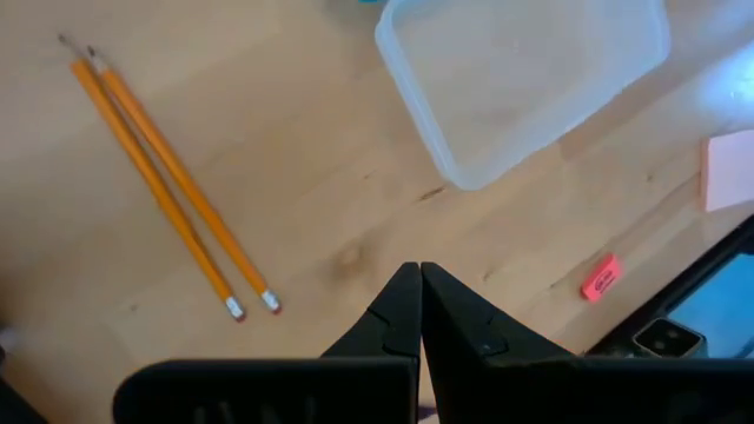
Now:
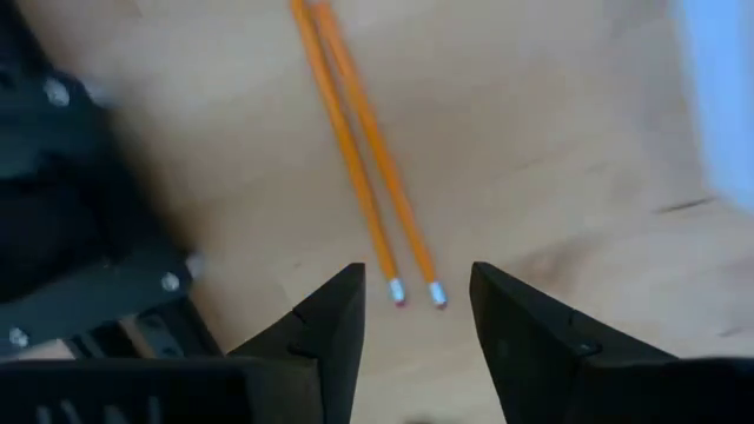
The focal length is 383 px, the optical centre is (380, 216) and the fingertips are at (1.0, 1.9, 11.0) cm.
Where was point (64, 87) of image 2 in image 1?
out of view
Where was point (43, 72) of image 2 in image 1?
out of view
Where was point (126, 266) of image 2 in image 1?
out of view
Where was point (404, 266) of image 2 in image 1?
[236, 284]
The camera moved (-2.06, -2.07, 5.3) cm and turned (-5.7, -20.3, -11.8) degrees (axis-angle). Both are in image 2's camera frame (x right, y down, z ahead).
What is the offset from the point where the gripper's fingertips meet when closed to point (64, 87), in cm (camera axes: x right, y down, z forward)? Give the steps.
In image 1: out of view, so can't triangulate
Estimated depth ≈ 18.0 cm
Right of the camera ≈ -15.1 cm
Down from the camera ≈ -6.1 cm
From the fingertips = (right, down, depth) - fingertips = (-15.1, -6.1, 18.0) - (1.0, 1.9, 11.0) = (-16.1, -8.0, 7.0) cm
Would closing now pinch that exact spot? no
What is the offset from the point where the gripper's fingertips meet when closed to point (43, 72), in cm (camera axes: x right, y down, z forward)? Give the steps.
In image 1: out of view, so can't triangulate
Estimated depth ≈ 19.2 cm
Right of the camera ≈ -17.1 cm
Down from the camera ≈ -7.3 cm
From the fingertips = (right, down, depth) - fingertips = (-17.1, -7.3, 19.2) - (1.0, 1.9, 11.0) = (-18.1, -9.2, 8.2) cm
Would closing now pinch that exact spot? no
